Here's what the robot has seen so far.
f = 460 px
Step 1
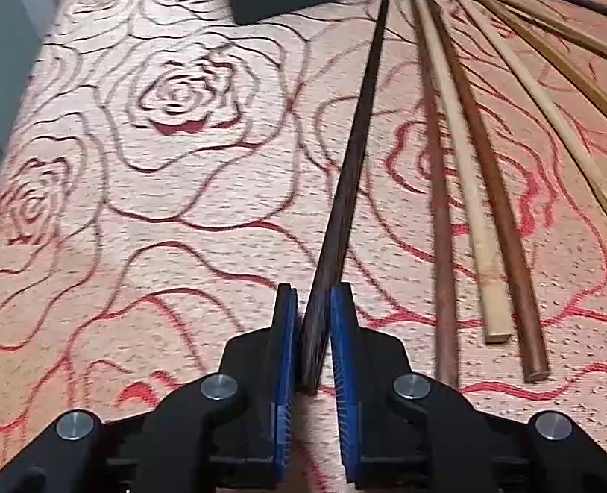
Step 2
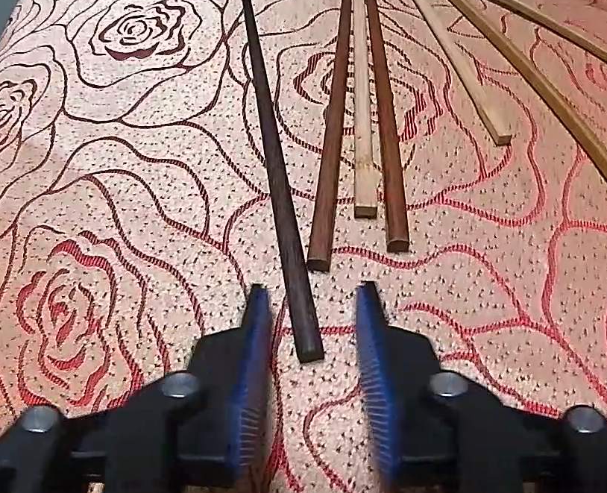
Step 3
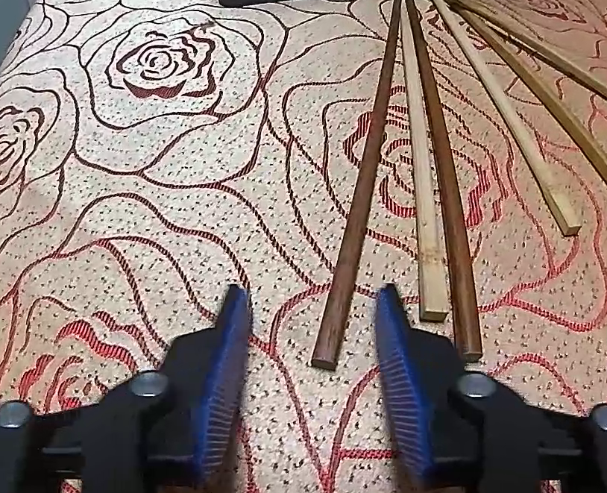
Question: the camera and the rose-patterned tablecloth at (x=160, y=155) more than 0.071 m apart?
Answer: yes

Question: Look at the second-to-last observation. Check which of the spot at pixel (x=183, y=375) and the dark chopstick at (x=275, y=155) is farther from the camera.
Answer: the dark chopstick at (x=275, y=155)

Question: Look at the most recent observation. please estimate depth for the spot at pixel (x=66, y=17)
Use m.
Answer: 0.266 m

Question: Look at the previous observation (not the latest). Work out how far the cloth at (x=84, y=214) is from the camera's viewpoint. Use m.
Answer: 0.159 m

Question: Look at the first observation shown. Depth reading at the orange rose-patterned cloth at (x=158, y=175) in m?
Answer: 0.185 m

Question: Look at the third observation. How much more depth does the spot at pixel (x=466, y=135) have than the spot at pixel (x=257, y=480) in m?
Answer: 0.074 m

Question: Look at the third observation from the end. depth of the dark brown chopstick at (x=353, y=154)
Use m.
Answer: 0.173 m

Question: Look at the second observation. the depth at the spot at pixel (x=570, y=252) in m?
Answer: 0.136 m

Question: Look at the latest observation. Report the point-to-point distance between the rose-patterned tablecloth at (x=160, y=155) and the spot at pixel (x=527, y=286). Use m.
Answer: 0.144 m

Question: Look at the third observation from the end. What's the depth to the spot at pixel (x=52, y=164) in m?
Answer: 0.204 m

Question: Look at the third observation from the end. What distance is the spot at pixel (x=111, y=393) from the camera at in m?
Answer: 0.130 m

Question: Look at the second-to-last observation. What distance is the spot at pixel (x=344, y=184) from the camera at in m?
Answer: 0.159 m

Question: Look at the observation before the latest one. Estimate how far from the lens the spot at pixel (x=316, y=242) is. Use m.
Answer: 0.143 m

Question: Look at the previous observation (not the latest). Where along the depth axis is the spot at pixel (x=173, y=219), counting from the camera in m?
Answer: 0.155 m

